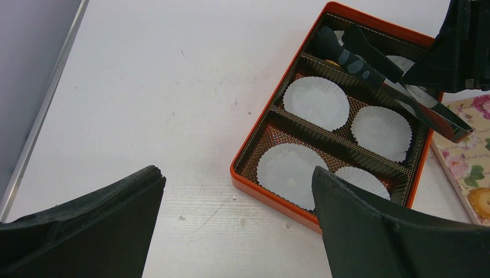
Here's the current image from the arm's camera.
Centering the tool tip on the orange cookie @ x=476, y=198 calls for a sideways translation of 309 mm to the right.
